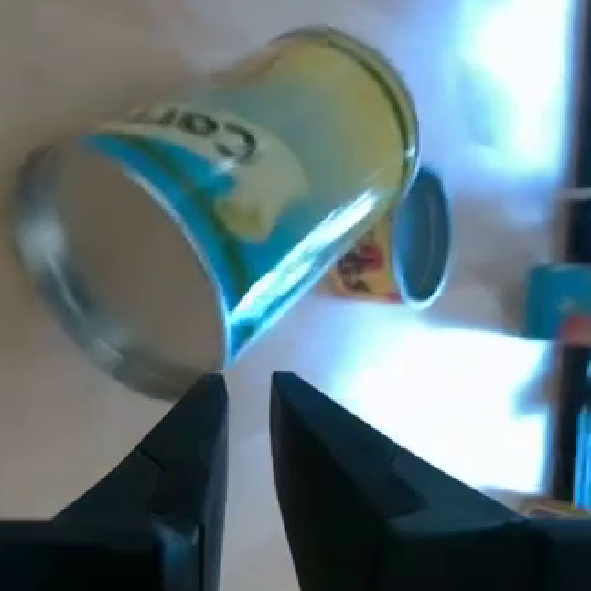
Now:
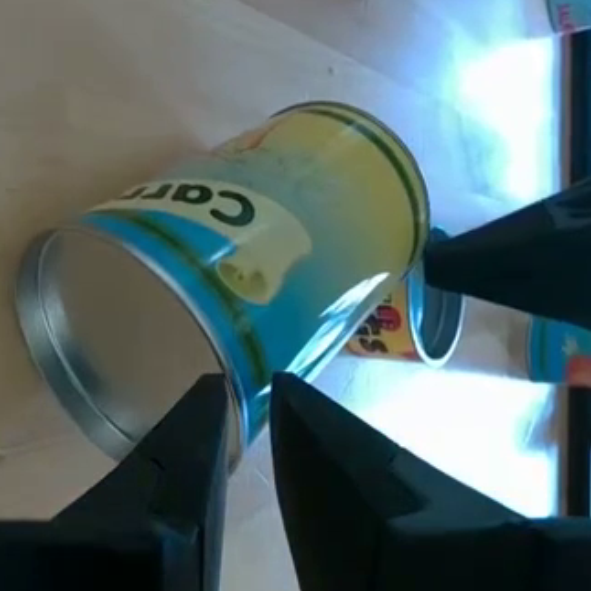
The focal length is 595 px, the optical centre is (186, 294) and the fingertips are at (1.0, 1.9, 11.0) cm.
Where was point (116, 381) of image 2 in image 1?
[110, 303]
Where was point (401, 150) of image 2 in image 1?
[398, 87]
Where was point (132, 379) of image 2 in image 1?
[127, 302]
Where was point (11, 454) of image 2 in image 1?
out of view
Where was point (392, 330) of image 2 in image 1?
[375, 269]
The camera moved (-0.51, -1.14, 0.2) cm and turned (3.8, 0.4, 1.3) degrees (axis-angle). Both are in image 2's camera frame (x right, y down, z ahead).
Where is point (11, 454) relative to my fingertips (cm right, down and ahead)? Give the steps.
Match in image 1: out of view, so can't triangulate
Estimated depth ~ 15.2 cm
Right of the camera = (x - centre x) * depth / focal length = (11 - 186) * 15.2 / 595 = -4.5 cm
Down from the camera = (y - centre y) * depth / focal length = (454 - 294) * 15.2 / 595 = 4.1 cm
Offset = (right, down, depth) - fingertips = (-4.5, 4.1, 15.2) - (1.0, 1.9, 11.0) = (-5.5, 2.2, 4.2) cm
Between the fingers? no
